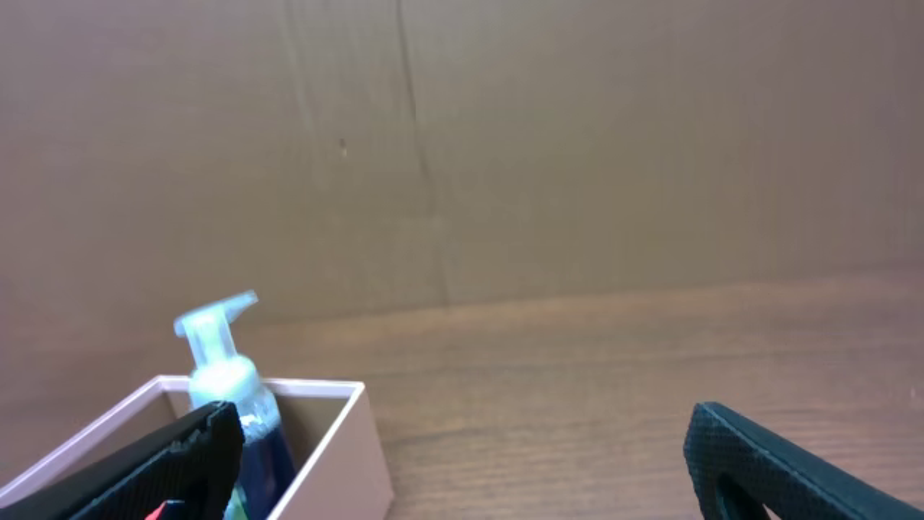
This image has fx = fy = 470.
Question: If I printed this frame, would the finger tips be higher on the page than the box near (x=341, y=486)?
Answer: yes

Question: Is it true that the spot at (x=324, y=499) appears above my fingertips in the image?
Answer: no

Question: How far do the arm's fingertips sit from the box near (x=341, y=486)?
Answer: 22.8cm

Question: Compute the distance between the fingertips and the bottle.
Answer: 25.8cm

